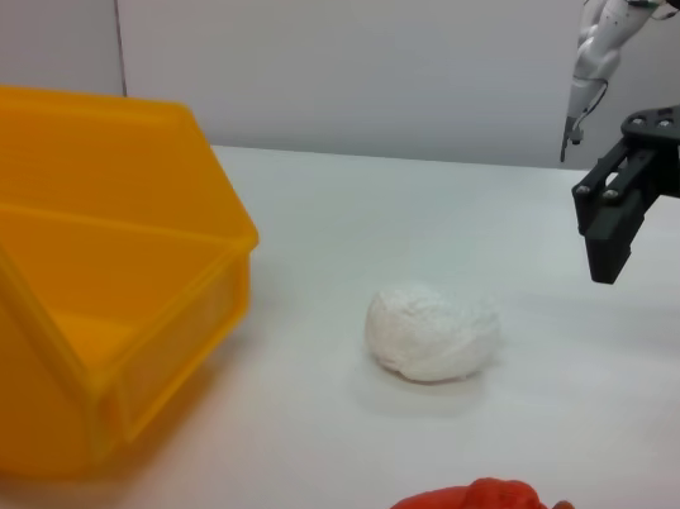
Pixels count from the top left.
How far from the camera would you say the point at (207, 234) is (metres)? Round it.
about 0.36 metres
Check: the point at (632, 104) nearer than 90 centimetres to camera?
no
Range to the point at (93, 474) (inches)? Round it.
about 12 inches
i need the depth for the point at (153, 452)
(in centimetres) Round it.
about 31 centimetres
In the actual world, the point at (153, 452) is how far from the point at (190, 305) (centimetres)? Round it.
about 6 centimetres
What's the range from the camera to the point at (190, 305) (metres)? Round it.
about 0.31 metres
